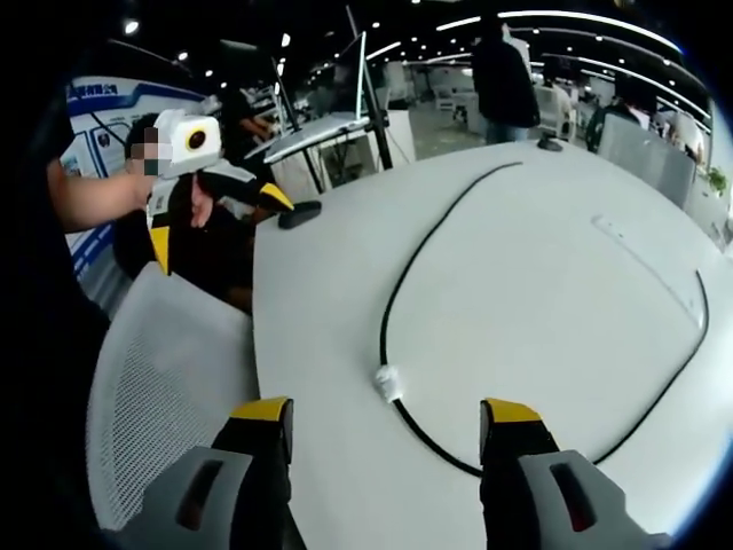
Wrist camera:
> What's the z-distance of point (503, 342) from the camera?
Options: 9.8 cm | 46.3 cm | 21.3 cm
21.3 cm
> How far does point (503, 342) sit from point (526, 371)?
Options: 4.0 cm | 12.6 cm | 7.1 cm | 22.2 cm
4.0 cm
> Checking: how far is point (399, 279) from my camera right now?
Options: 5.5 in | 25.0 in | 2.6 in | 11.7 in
11.7 in
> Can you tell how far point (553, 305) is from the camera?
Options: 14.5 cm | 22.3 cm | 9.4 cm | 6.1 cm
22.3 cm
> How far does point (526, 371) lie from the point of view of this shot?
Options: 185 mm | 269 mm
185 mm
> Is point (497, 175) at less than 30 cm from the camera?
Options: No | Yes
No
